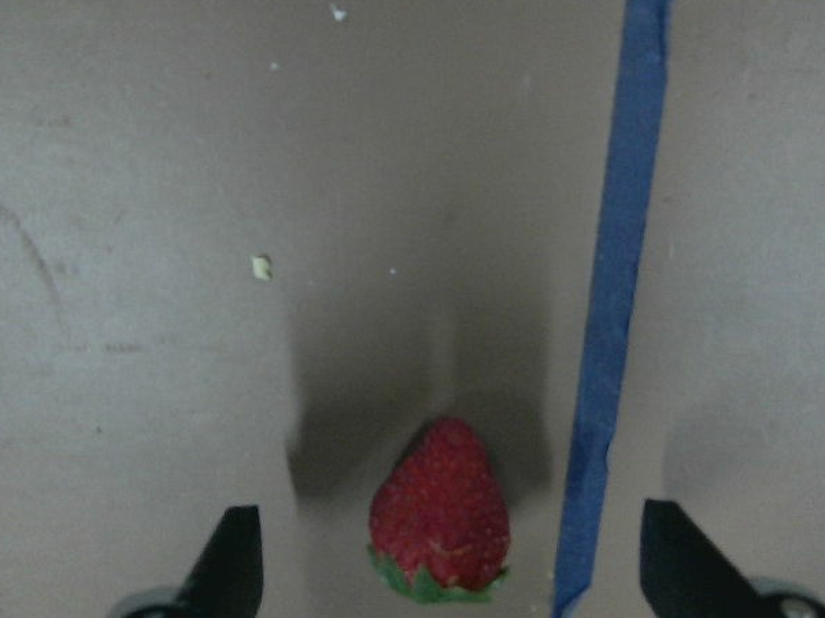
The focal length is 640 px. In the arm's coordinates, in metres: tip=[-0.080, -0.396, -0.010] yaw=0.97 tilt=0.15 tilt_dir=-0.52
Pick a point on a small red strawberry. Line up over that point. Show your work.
Small red strawberry: pixel (439, 514)
Going straight down, the gripper lands at: (447, 520)
Offset right in the picture ≈ -0.004 m
Offset up in the picture ≈ 0.022 m
Picture right, in the arm's axes = (cos(yaw), sin(yaw)) = (cos(0.97), sin(0.97)) = (0.565, 0.825)
Picture up, in the arm's axes = (-sin(yaw), cos(yaw)) = (-0.825, 0.565)
Move = offset right * picture right + offset up * picture up = -0.004 * (0.565, 0.825) + 0.022 * (-0.825, 0.565) = (-0.020, 0.009) m
Target = tip + move = (-0.080, -0.396) + (-0.020, 0.009) = (-0.100, -0.387) m
Length of the move = sqrt((-0.020)^2 + 0.009^2) = 0.022 m
Lined up before moving (within 0.02 m)? 0.022 >= 0.02, so no
